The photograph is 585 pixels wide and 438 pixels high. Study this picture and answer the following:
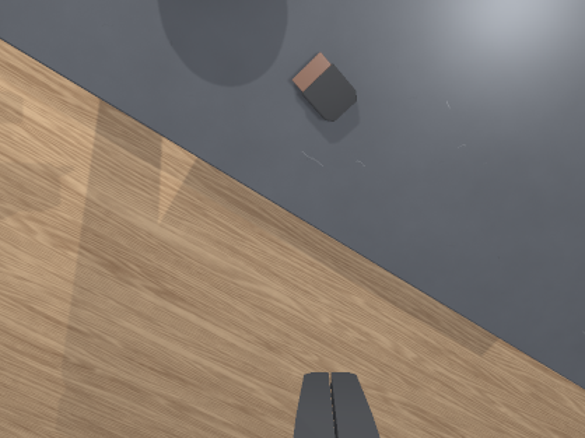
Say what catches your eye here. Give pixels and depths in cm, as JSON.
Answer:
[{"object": "plug", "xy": [325, 88], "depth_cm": 32.9}]

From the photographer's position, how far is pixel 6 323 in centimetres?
123.5

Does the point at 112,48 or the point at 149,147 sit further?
the point at 149,147

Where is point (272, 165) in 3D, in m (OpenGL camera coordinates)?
(-0.016, 0.044, -0.362)

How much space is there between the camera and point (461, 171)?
0.360 m

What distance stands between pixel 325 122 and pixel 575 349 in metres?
0.337

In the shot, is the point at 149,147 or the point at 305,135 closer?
the point at 305,135

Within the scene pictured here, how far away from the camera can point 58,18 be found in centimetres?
32.5

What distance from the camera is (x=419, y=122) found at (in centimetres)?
34.6

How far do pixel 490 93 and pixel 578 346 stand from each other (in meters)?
0.273

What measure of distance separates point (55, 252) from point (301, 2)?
1.065 m

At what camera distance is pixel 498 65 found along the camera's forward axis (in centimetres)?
32.9

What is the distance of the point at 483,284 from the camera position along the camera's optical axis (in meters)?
0.399

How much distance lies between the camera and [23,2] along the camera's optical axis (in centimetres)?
32.1

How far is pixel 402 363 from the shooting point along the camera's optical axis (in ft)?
4.147

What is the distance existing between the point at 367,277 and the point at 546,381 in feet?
2.172

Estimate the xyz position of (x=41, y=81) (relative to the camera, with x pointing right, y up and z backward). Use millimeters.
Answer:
(-554, 303, -995)
